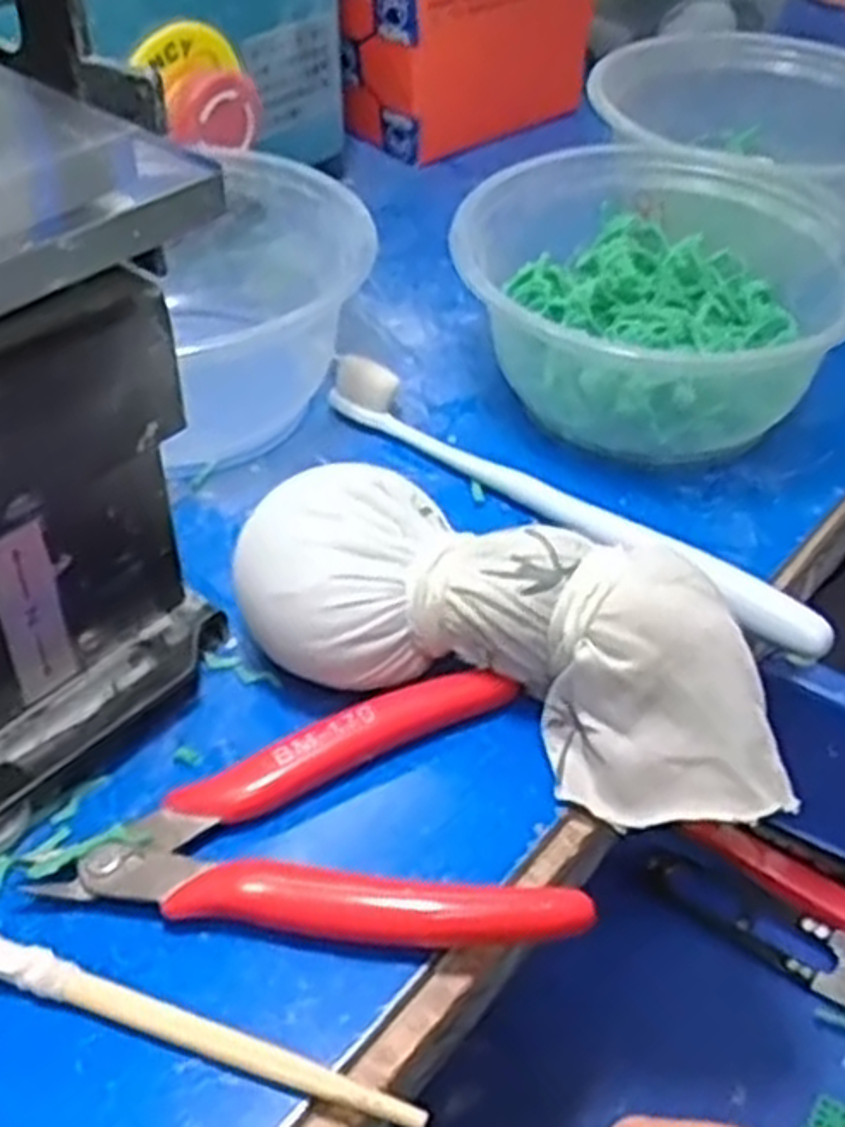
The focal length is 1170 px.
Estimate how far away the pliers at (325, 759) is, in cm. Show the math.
Edge pixels: (29, 890), (592, 923)
Physical size across the line of sight ~ 13.4 cm
Size in pixels = sqrt((592 - 29)**2 + (923 - 890)**2) = 564 px
Distance from the camera = focal length * physical size / size in pixels = 1170 * 13.4 / 564 = 27.8 cm
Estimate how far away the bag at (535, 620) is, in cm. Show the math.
Edge pixels: (239, 532), (797, 797)
Physical size across the line of sight ~ 15.6 cm
Size in pixels = sqrt((797 - 239)**2 + (797 - 532)**2) = 618 px
Distance from the camera = focal length * physical size / size in pixels = 1170 * 15.6 / 618 = 29.5 cm
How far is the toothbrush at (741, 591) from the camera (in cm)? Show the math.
Edge pixels: (336, 377), (831, 646)
Physical size across the line of sight ~ 17.3 cm
Size in pixels = sqrt((831 - 336)**2 + (646 - 377)**2) = 563 px
Distance from the camera = focal length * physical size / size in pixels = 1170 * 17.3 / 563 = 36.0 cm
